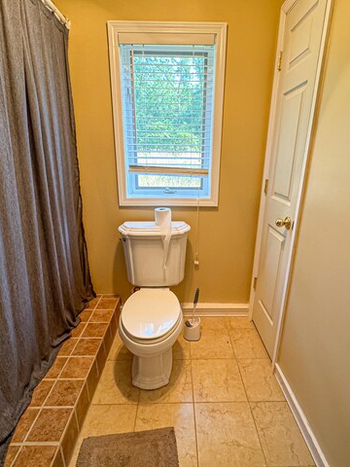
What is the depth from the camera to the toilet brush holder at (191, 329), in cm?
176.6
